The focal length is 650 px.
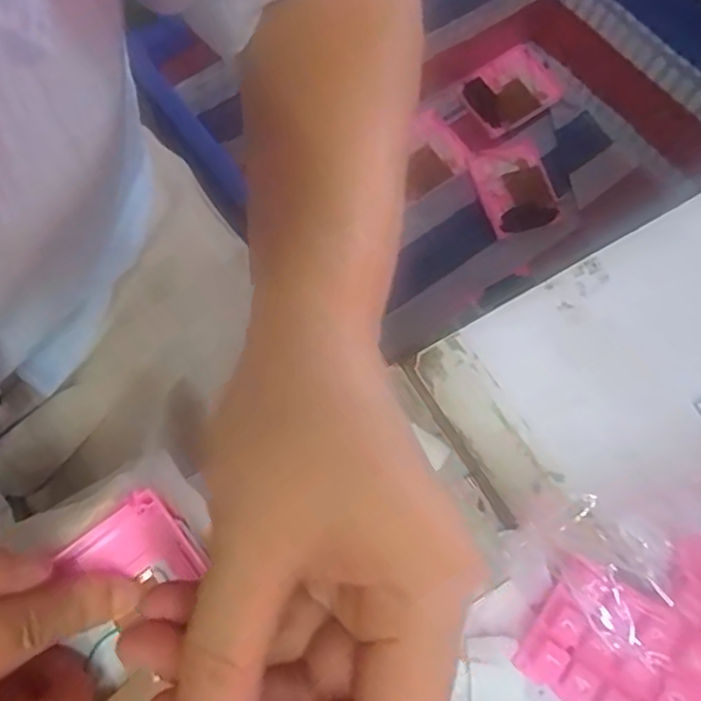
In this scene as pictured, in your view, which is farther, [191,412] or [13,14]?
[191,412]

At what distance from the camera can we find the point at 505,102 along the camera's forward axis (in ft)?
3.95

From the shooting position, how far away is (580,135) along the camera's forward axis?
1.27 metres

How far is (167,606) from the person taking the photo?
179 millimetres

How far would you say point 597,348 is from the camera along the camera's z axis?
0.31m

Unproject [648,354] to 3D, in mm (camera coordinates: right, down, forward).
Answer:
(140, 1, 316)

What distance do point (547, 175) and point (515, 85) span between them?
0.20 metres

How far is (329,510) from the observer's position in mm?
167

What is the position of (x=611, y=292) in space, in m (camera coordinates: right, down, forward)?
(0.128, -0.029, 0.327)

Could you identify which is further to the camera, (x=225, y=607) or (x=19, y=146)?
(x=19, y=146)

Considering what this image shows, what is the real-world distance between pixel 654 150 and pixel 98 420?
1.14 meters

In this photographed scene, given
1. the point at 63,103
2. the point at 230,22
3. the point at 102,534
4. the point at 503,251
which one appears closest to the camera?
the point at 63,103

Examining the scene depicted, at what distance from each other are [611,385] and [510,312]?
5.6cm

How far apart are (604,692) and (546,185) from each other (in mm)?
1018

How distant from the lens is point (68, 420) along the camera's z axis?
1.135 ft

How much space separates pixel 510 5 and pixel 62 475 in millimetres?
1202

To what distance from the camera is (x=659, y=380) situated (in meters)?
0.31

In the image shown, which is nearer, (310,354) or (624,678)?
(310,354)

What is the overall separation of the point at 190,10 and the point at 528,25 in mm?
1115

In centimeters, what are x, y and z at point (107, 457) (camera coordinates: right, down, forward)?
(-13.6, 6.0, 35.4)

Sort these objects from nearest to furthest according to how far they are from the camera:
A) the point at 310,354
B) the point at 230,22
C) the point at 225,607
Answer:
the point at 225,607, the point at 310,354, the point at 230,22

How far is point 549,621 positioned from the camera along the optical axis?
263mm

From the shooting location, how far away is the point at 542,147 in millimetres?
1156
